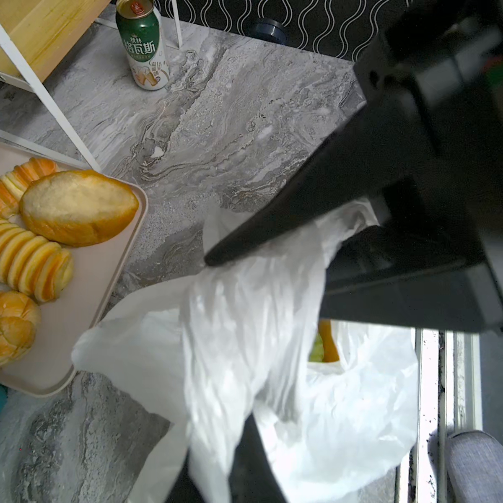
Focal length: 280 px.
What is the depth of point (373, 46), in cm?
10.7
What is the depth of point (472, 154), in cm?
7.0
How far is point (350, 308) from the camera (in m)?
0.090
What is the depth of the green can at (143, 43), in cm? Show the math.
Real span ≈ 5.7 cm
Edges: (124, 47), (162, 40)
Span in the image = √((162 − 124)² + (47 − 40)²) = 39 px
Depth = focal length × real span ÷ span in the image = 280 × 5.7 ÷ 39 = 40.9 cm
